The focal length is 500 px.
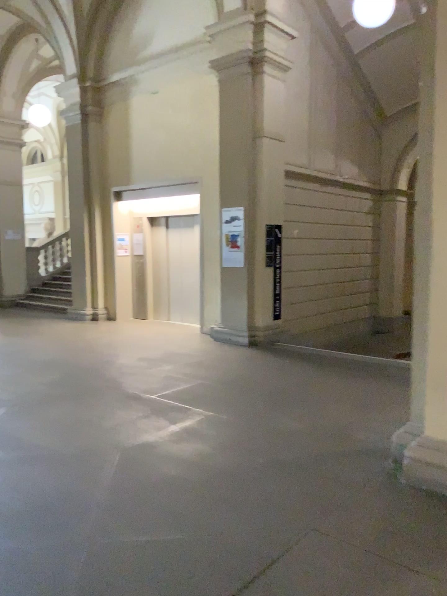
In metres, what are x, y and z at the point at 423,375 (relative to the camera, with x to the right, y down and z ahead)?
(1.28, 0.50, 3.17)

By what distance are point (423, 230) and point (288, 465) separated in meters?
1.75

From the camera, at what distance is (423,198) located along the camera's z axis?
3.11 m

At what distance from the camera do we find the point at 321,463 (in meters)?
3.33

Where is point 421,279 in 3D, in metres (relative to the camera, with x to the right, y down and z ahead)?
(1.24, -0.11, 3.11)

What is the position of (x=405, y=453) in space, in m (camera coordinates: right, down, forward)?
(1.13, 0.99, 3.10)

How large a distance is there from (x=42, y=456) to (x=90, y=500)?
806mm

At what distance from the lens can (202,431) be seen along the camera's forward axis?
3.94m

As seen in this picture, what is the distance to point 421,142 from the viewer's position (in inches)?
125

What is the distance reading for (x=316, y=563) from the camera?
2287 mm

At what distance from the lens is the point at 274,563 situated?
230 centimetres

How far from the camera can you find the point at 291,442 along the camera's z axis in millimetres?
3693

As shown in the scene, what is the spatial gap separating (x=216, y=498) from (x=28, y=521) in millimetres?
1029

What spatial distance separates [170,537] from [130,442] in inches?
50.9

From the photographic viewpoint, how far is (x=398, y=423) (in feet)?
13.4

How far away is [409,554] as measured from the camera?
7.68ft

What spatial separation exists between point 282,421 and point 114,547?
2.00 meters
